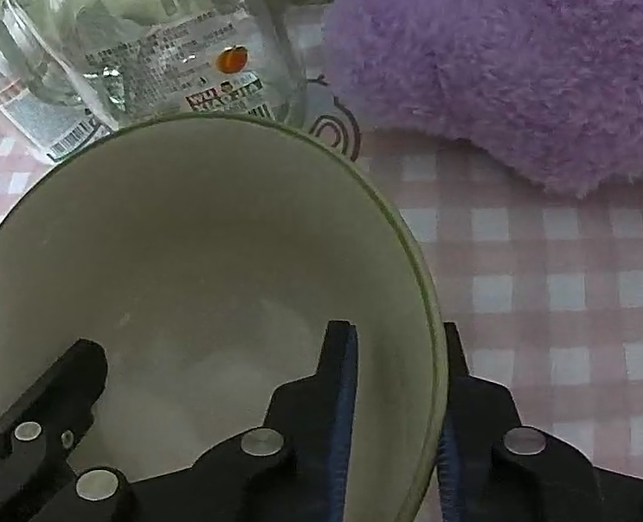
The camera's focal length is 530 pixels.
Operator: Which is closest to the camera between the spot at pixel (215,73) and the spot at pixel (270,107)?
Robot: the spot at pixel (215,73)
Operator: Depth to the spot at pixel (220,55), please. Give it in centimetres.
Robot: 14.7 cm
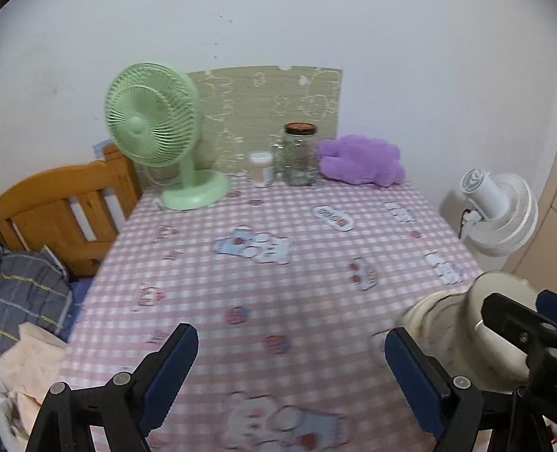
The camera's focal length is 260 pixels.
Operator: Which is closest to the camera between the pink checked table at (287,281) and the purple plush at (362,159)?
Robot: the pink checked table
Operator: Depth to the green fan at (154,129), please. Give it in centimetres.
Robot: 38.1 cm
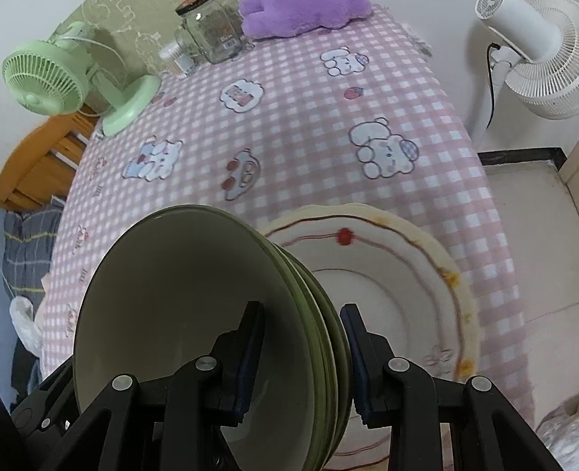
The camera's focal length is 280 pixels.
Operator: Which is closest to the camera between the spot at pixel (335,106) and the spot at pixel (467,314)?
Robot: the spot at pixel (467,314)
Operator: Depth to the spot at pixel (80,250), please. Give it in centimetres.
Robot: 37.9 cm
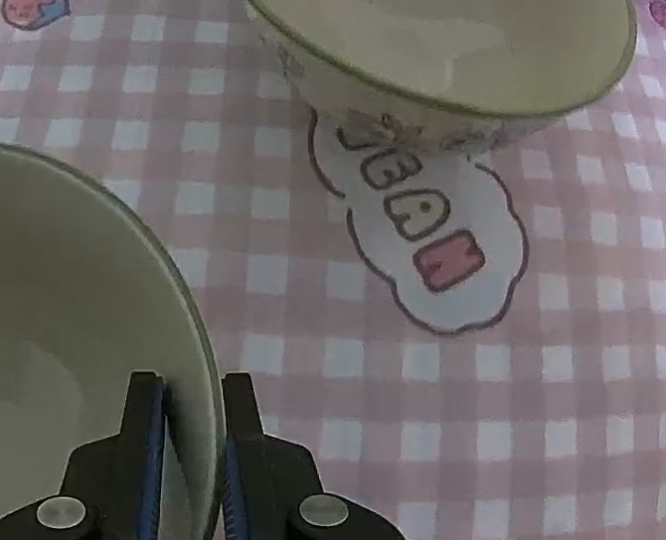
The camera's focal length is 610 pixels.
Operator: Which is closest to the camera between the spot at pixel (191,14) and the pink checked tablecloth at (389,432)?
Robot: the pink checked tablecloth at (389,432)
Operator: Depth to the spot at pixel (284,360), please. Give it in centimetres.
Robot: 17.7 cm
